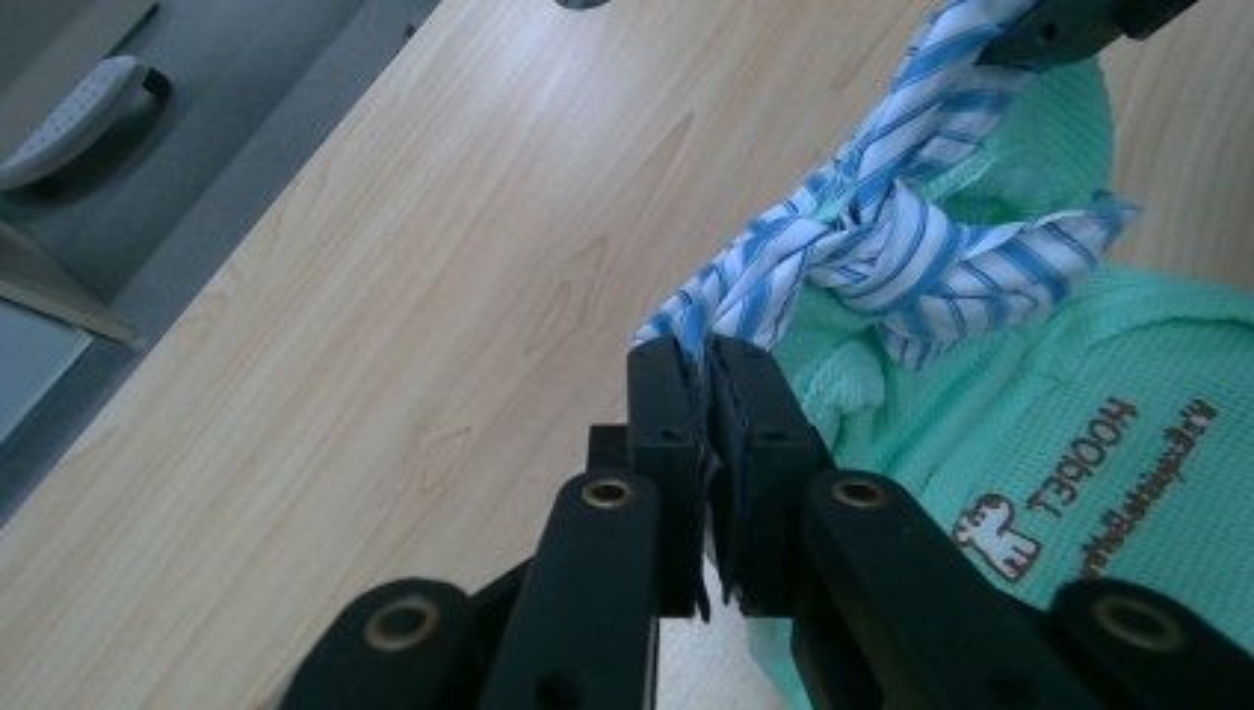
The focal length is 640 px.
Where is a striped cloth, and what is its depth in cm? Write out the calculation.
Position in the image: (947, 279)
Edge pixels: (826, 164), (999, 326)
Size in pixels = √((999 - 826)² + (326 - 164)²) = 237 px
Real size ≈ 4.0 cm
Depth = focal length × real size / size in pixels = 640 × 4.0 / 237 = 10.8 cm
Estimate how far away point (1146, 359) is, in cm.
20.2
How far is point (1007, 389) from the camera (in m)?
0.208
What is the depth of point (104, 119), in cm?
127.0
